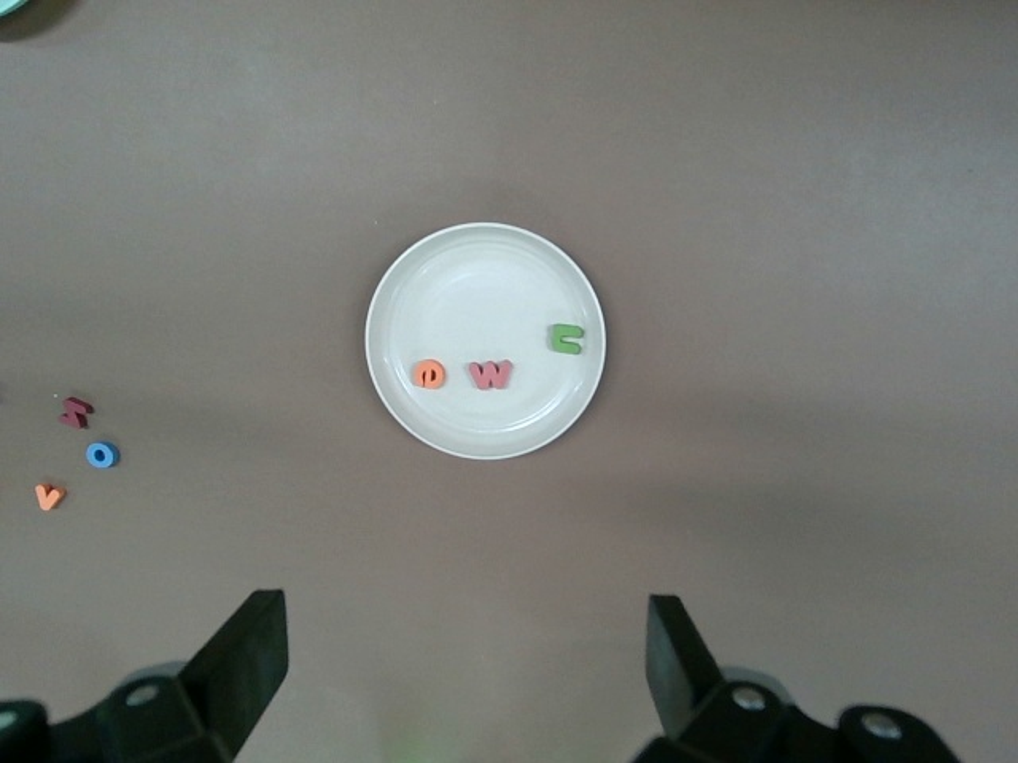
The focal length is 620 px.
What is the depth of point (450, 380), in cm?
53.6
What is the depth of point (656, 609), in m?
0.141
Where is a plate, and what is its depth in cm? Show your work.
Pixel: (474, 298)
Endpoints: (366, 340), (605, 340)
Size in the image = 605 - 366 = 239 px
Real size ≈ 19.8 cm
Depth = focal length * real size / size in the image = 620 * 19.8 / 239 = 51.4 cm
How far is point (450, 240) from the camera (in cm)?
49.8
